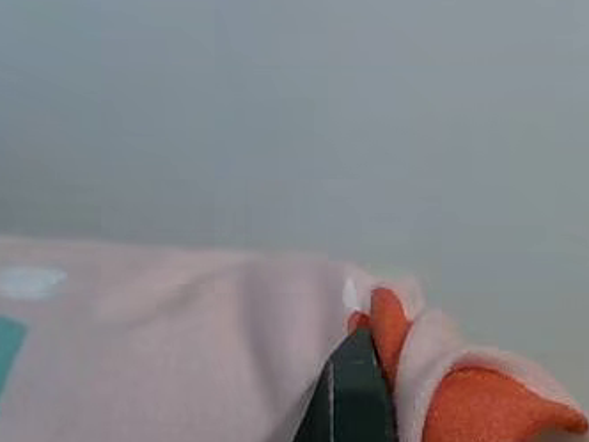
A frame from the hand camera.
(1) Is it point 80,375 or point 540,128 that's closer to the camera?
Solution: point 80,375
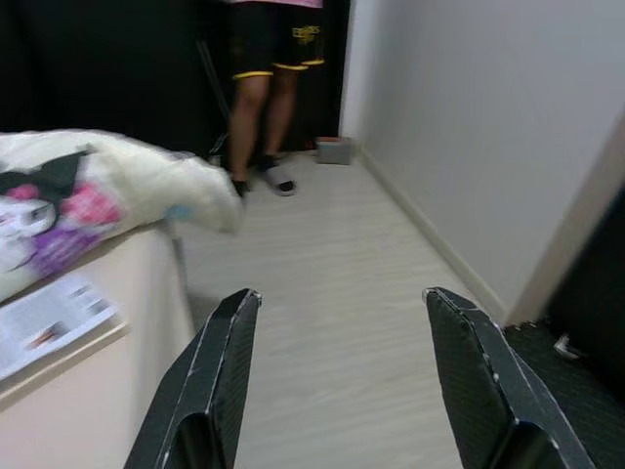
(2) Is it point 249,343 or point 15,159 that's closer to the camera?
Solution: point 249,343
